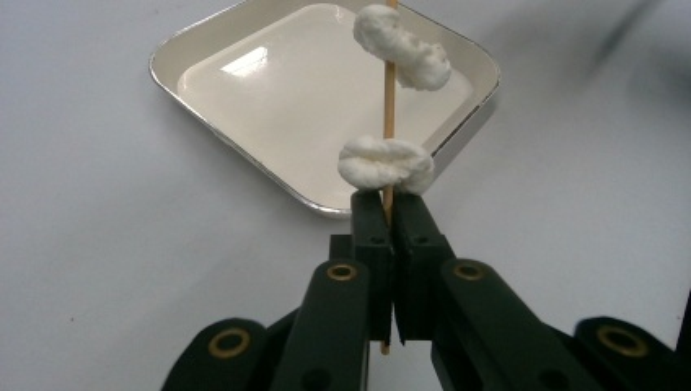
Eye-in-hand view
So how far is the spot at pixel [137, 349] from the spot at pixel [566, 21]? Report lengths in cm. Roughly is fine. Format: JSON Answer: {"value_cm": 34}
For this image, determine the depth of the spot at pixel [232, 271]. Report lengths in cm. Roughly is fine. Format: JSON Answer: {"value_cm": 14}
Need depth of the spot at pixel [175, 194] from the camera. Report lengths in cm. Roughly is fine. Format: JSON Answer: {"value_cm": 16}
Which is farther from the spot the photo was taken from, the spot at pixel [475, 126] or the spot at pixel [188, 285]? Format: JSON Answer: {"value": "spot at pixel [475, 126]"}
How much distance separates the camera from the spot at pixel [246, 83]? Report lengths in cm. Roughly is fine. Format: JSON Answer: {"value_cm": 20}
